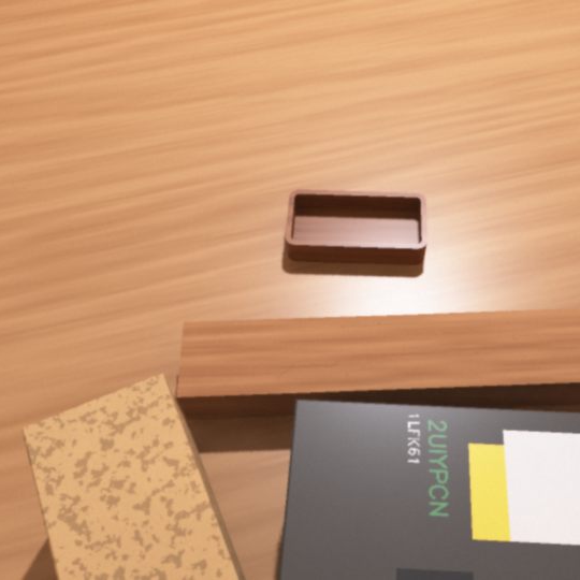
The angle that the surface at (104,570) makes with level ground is 0 deg.
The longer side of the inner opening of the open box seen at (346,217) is 61 millimetres.
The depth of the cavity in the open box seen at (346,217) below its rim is 11 millimetres.
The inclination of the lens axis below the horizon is 57 deg.
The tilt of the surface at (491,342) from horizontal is 0 deg.
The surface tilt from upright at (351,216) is 90 deg.
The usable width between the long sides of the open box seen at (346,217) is 28 millimetres.
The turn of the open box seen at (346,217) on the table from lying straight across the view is 4 deg.
